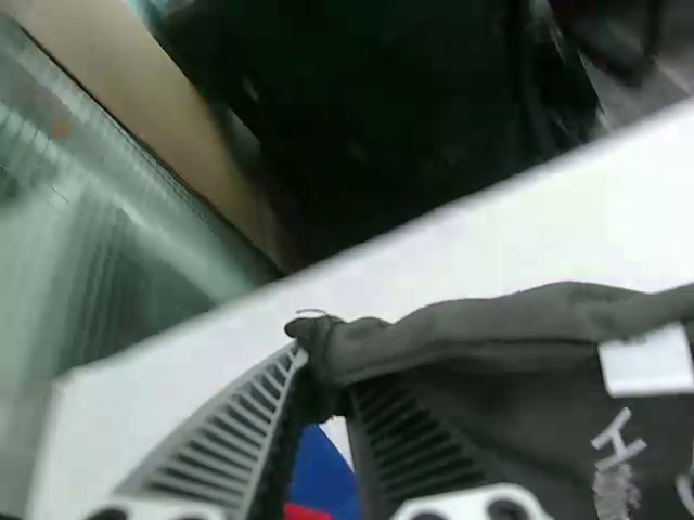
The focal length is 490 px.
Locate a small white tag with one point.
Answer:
(650,363)

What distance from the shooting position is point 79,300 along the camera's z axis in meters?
0.751

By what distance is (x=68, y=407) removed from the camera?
0.584 meters

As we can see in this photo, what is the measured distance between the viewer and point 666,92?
137.5cm

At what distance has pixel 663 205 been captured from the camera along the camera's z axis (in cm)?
43.3

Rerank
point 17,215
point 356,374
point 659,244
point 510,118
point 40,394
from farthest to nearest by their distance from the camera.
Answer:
point 510,118 → point 17,215 → point 40,394 → point 659,244 → point 356,374

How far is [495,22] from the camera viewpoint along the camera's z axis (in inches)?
27.66

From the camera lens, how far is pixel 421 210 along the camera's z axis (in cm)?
87.8

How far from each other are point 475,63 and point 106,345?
0.714m

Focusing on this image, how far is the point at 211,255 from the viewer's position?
3.543 feet

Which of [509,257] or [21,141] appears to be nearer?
[509,257]

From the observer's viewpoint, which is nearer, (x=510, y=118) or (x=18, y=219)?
(x=18, y=219)

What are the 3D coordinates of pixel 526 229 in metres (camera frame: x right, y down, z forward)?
(0.172, -0.030, 0.474)

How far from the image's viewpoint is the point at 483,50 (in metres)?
0.734

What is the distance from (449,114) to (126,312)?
63.2cm

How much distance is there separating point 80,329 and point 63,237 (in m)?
0.153

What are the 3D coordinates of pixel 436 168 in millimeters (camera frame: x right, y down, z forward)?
(154, -161, 855)

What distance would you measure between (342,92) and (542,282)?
1.435 feet
